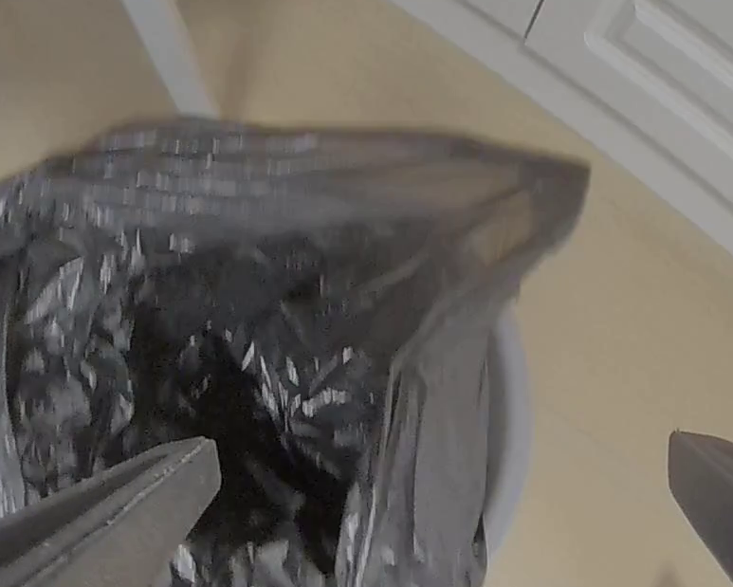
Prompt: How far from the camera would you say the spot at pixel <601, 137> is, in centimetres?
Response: I'd estimate 45.5 centimetres.

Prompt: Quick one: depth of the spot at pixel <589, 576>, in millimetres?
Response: About 397 millimetres from the camera.

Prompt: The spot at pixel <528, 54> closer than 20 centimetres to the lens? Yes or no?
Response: No.

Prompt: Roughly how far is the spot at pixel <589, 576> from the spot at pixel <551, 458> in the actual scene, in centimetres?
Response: Roughly 11.8 centimetres.

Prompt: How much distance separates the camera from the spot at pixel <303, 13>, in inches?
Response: Maybe 20.1 inches.

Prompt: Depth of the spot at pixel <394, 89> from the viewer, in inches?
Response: I'd estimate 19.3 inches.

